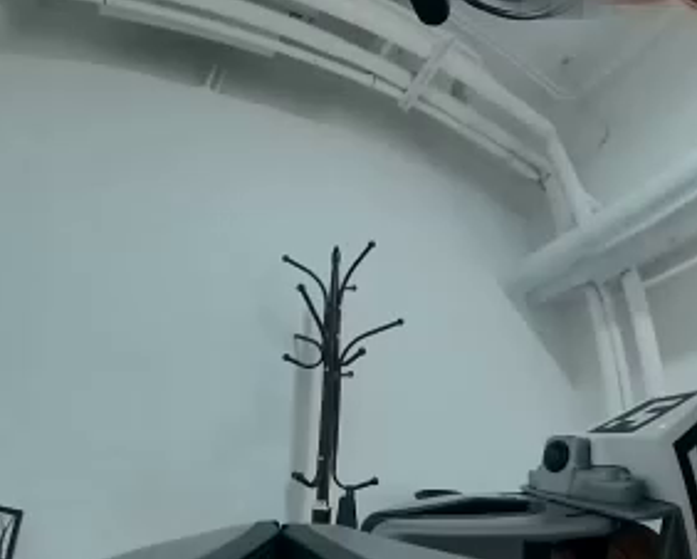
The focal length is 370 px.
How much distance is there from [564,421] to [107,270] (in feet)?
7.272

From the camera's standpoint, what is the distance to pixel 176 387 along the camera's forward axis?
98.6cm

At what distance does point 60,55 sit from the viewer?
1363 millimetres

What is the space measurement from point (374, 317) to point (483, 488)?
32.77 inches

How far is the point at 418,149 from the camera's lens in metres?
2.201

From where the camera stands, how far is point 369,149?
6.459 feet

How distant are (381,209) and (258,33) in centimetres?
98.2

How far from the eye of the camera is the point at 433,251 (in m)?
1.829

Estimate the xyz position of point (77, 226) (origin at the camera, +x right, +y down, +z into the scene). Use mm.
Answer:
(-889, -210, 1059)

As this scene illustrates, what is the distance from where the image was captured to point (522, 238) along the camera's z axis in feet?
7.680

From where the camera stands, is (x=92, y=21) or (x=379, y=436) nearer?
(x=379, y=436)

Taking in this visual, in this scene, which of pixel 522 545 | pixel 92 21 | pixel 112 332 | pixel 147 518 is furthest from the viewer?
pixel 92 21

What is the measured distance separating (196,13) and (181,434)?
1725mm

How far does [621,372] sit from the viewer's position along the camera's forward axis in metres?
1.594

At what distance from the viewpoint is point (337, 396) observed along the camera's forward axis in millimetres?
1002

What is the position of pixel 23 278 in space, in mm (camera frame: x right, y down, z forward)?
(-988, -42, 897)

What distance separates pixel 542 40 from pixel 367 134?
1.318 metres

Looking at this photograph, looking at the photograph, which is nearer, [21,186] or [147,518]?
[147,518]

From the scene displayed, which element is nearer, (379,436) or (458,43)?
(379,436)

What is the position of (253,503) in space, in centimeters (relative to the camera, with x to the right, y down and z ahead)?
(-26.5, 64.9, 93.2)

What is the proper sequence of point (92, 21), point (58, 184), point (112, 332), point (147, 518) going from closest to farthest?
point (147, 518), point (112, 332), point (58, 184), point (92, 21)

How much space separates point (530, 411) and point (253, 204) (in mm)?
1580

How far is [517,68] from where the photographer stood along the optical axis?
6.887 feet
